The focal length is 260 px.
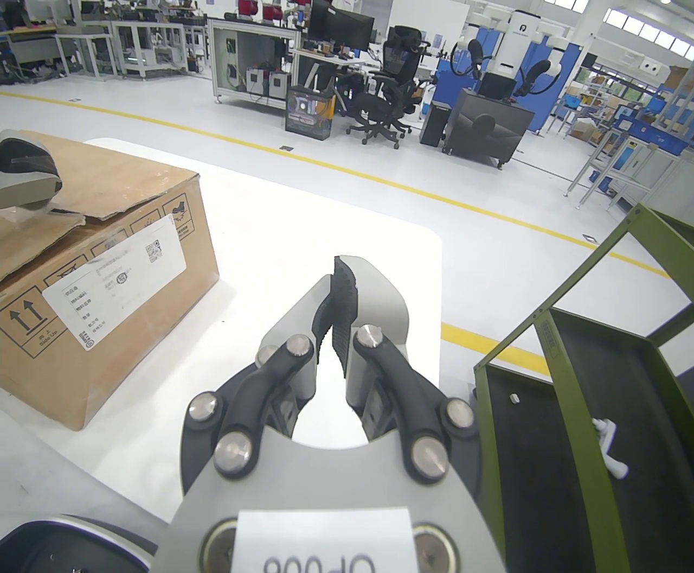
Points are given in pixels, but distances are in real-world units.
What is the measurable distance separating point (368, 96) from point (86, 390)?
142.92 inches

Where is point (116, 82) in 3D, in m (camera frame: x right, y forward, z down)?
(-3.085, 3.389, -2.771)

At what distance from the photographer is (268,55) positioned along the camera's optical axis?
318.8 cm

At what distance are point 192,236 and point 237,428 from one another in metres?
0.30

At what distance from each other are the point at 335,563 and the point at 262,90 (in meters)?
4.00

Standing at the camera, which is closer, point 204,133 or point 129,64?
point 204,133

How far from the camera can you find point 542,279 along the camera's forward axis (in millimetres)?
1768

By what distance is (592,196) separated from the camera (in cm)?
319.9

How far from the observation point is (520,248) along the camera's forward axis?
78.24 inches

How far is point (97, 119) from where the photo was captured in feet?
7.82

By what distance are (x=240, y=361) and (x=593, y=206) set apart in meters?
4.32

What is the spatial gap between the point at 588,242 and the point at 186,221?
127.04 inches

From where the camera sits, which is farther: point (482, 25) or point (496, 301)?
point (482, 25)

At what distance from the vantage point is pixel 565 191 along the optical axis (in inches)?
122.08

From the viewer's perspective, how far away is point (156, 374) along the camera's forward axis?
28.7 centimetres

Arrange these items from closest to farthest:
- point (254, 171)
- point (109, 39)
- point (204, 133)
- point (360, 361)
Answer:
point (360, 361) → point (254, 171) → point (204, 133) → point (109, 39)

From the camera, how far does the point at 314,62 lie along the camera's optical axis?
2769 millimetres

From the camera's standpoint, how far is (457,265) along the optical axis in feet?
5.59

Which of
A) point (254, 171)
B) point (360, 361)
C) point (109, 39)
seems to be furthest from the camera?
point (109, 39)

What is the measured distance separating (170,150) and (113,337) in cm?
246.2

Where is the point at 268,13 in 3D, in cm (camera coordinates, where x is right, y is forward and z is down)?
(-91.7, 326.8, -358.1)

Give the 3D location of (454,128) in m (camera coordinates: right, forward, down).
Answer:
(1.443, 3.076, -1.839)
